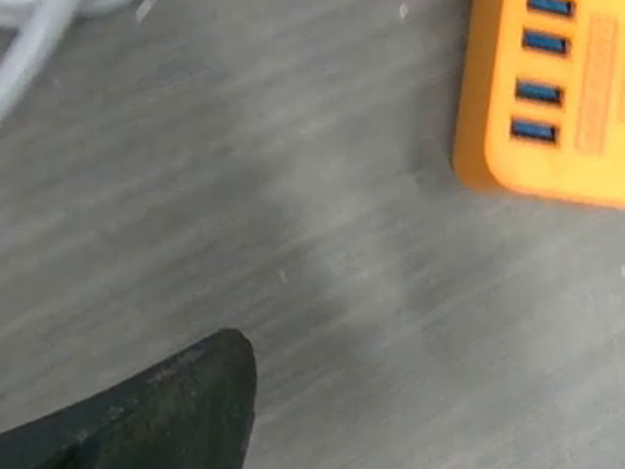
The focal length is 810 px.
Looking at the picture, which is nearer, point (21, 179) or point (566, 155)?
point (566, 155)

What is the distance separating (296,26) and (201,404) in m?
0.119

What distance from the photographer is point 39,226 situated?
21.2 cm

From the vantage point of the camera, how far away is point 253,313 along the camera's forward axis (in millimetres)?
215

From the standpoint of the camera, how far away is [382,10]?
0.217m

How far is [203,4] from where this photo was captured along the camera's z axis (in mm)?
214

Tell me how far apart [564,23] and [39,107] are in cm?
12.8

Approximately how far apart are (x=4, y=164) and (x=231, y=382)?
0.330 feet

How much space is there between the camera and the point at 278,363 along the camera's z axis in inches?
8.50

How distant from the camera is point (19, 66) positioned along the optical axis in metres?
0.188

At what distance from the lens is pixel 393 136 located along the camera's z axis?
21.7cm

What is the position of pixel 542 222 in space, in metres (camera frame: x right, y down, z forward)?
(0.065, -0.004, 0.220)

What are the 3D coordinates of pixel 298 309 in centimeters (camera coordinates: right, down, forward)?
(-0.3, 2.0, 21.6)

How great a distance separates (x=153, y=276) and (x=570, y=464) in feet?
0.410

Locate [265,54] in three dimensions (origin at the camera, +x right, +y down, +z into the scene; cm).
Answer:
(-1.1, -4.6, 21.5)

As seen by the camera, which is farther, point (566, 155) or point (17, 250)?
point (17, 250)

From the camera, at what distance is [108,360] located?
0.213 m

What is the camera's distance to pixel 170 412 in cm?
11.6

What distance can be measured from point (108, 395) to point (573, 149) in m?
0.123

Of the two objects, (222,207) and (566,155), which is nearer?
(566,155)

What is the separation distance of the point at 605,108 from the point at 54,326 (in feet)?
0.473
